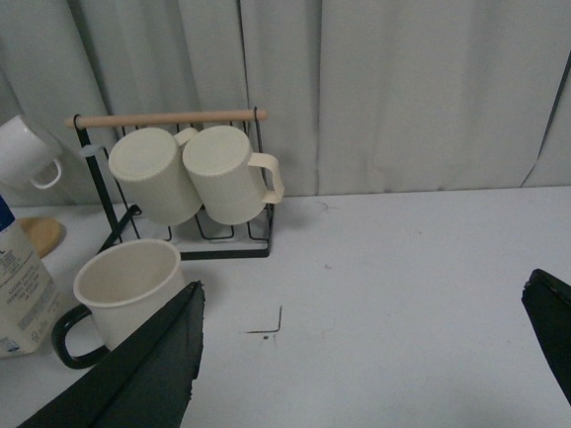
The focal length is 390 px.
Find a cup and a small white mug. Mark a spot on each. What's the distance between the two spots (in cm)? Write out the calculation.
Cup: at (132, 279), depth ≈ 41.7 cm
Small white mug: at (222, 165), depth ≈ 42.0 cm
Difference in the image plane ≈ 15.4 cm
Depth difference = 42.0 - 41.7 = 0.3 cm
Distance = sqrt(difference in the image plane^2 + depth difference^2) = sqrt(15.4^2 + 0.3^2) = 15.4 cm
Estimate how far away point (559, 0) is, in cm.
47.2
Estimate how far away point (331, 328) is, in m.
0.418
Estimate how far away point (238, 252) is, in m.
0.519
